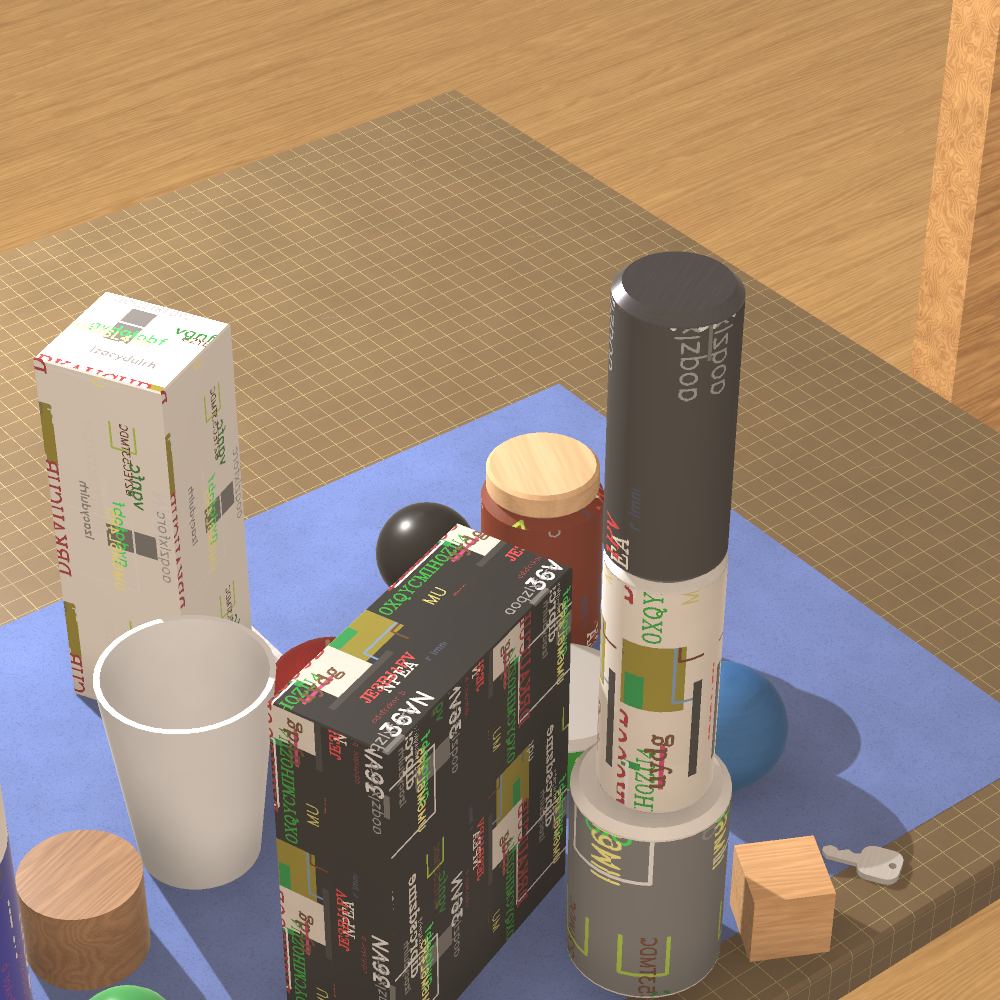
The camera depth at the key at (x=869, y=862) is 1.31 m.
The cylinder at (x=83, y=909) appears at a camera distance of 1.22 m.
The camera depth at the can at (x=659, y=687) is 1.13 m.
From the viewpoint of this photo, the surface at (x=490, y=800) is 1.19 m away.
